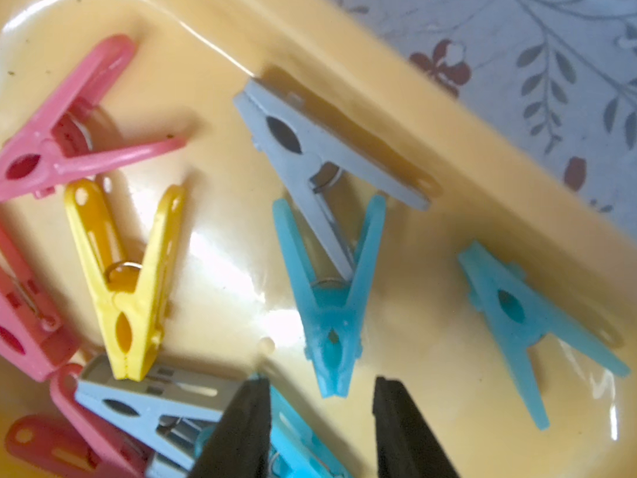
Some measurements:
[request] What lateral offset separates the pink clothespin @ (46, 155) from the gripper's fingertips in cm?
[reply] left by 7.2 cm
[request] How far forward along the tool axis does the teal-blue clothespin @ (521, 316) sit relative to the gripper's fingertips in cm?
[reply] 2.0 cm
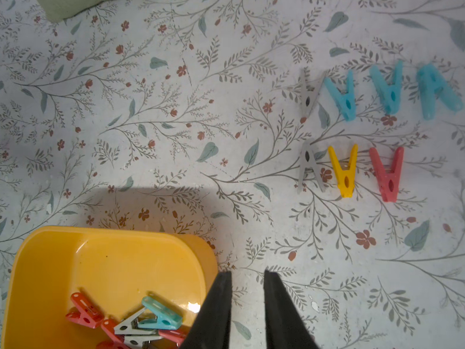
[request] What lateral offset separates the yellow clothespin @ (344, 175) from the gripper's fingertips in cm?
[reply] right by 10.4 cm
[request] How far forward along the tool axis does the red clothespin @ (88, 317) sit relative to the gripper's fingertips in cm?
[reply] 8.7 cm
